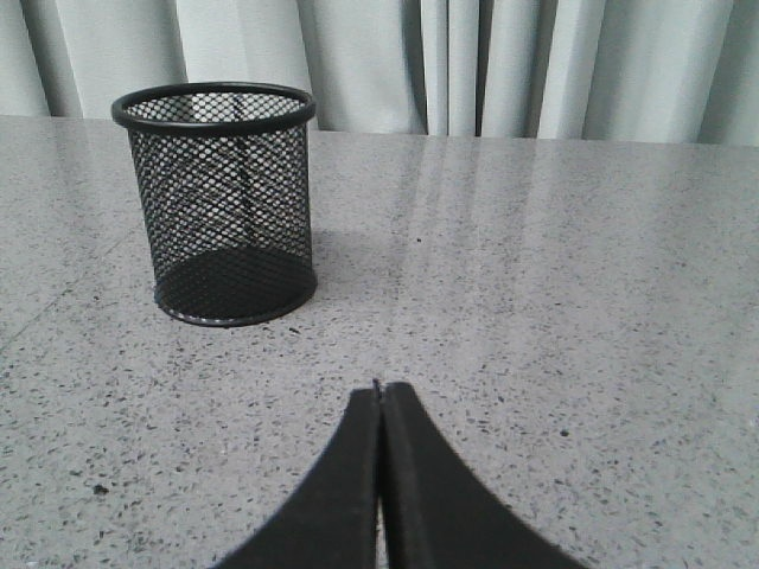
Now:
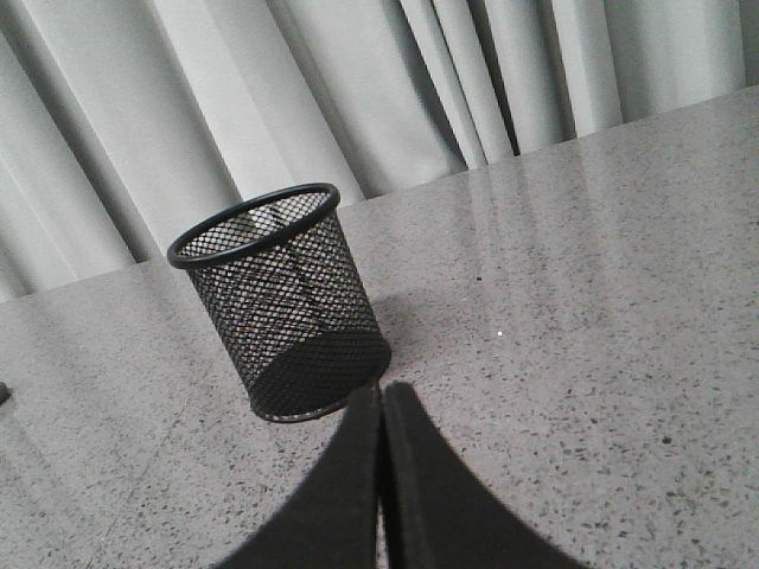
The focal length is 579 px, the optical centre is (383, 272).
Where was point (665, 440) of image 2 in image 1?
[563, 433]
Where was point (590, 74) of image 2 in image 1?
[569, 81]
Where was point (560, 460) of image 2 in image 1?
[462, 426]
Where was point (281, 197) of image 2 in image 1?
[250, 91]
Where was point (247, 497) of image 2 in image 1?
[133, 386]
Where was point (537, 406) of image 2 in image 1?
[451, 372]
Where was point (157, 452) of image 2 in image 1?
[38, 316]
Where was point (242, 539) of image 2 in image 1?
[119, 427]
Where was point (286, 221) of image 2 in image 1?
[247, 117]
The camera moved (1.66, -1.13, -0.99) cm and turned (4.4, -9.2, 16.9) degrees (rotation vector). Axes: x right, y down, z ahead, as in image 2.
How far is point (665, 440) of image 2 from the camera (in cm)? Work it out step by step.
Match in image 1: (563, 433)
Lens distortion: small
With the camera's turn undone = (563, 433) rotated by (-4.4, 9.2, -16.9) degrees = (727, 415)
Parallax in x = 727 - 665 = 62 px
Pixels from centre = 727 - 383 = 344 px
Depth = (focal length * move right - pixels from centre * move ahead) / parallax = (579 * 1.66 - 344 * (-0.99)) / 62 = (961.14 - (-340.56)) / 62 = 1301.7 / 62 = 21.0 cm
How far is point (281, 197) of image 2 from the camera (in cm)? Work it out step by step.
Match in image 1: (250, 91)
Lens distortion: small
With the camera's turn undone = (250, 91) rotated by (-4.4, 9.2, -16.9) degrees = (308, 173)
Parallax in x = 308 - 281 = 27 px
Pixels from centre = 308 - 383 = -75 px
Depth = (focal length * move right - pixels from centre * move ahead) / parallax = (579 * 1.66 - (-75) * (-0.99)) / 27 = (961.14 - 74.25) / 27 = 886.89 / 27 = 32.8 cm
